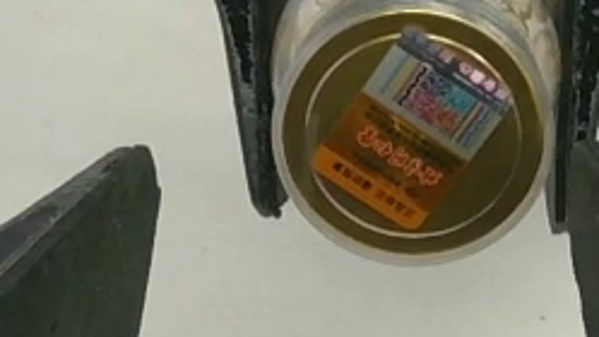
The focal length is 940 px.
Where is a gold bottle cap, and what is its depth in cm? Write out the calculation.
Pixel: (414, 116)
Edge pixels: (285, 101), (544, 166)
Size in pixels = sqrt((544 - 285)^2 + (166 - 101)^2) = 267 px
True size: about 3.8 cm
Depth = focal length * true size / size in pixels = 940 * 3.8 / 267 = 13.4 cm
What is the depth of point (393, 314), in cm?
37.6
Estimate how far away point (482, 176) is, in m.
0.132
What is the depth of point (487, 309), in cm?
37.3
